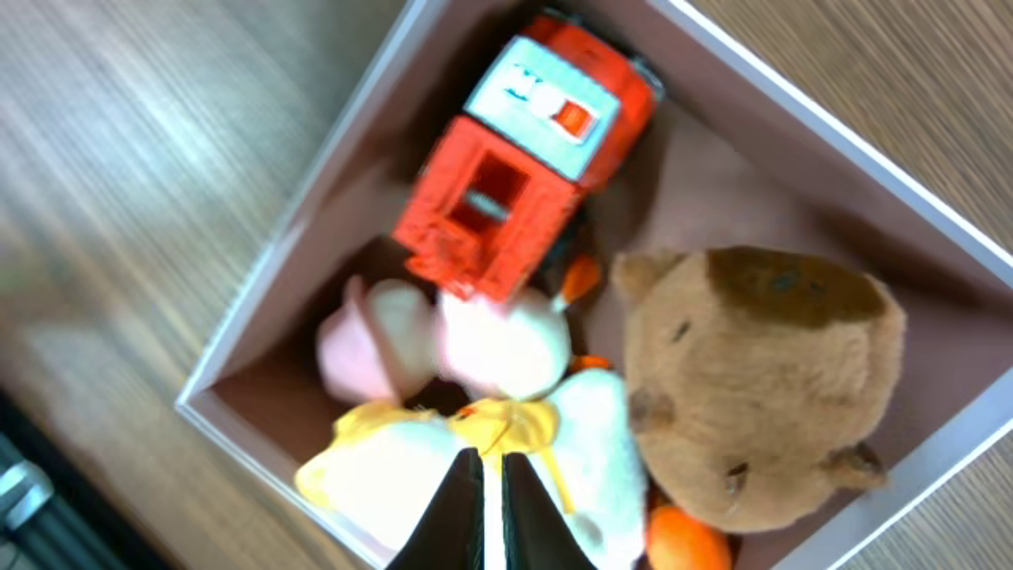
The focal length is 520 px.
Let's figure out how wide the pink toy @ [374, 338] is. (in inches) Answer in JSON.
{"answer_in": 1.7}
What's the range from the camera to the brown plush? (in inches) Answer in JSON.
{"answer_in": 4.9}
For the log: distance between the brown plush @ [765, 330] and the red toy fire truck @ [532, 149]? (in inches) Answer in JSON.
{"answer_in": 3.3}
